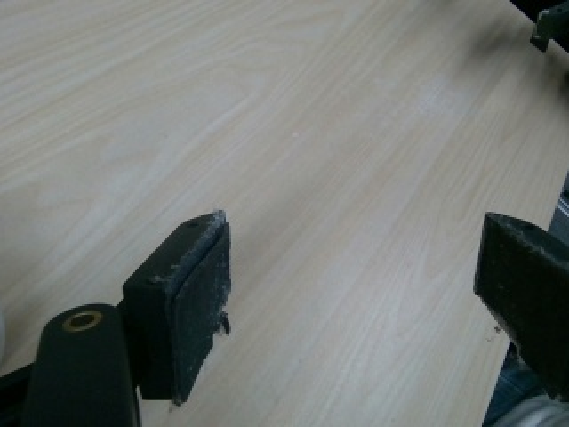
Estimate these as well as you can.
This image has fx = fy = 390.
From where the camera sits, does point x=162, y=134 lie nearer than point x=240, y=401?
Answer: Nope
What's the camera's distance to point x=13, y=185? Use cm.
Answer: About 19.0 cm
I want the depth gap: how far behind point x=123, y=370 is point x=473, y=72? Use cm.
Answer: About 27.9 cm
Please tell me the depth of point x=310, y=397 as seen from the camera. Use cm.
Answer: About 18.8 cm
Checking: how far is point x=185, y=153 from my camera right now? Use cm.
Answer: About 22.1 cm
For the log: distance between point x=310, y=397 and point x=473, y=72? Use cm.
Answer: About 30.9 cm
